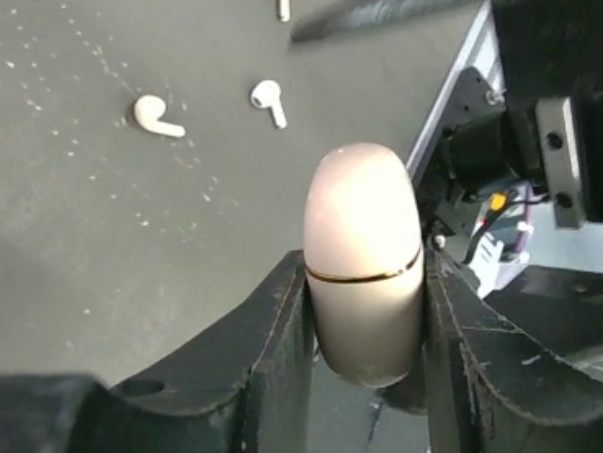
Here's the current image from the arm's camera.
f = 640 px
Prompt: Range to point 239,408?
Response: 72 mm

Prompt: Range to point 556,193?
Response: 196 mm

Prompt: Range to point 28,270?
Response: 313 mm

Prompt: Range to point 160,13?
Response: 381 mm

Prompt: Range to point 451,98?
Response: 540 mm

Prompt: Range to point 515,236?
Response: 566 mm

Prompt: Depth of point 602,282 from the viewer?
Response: 177 mm

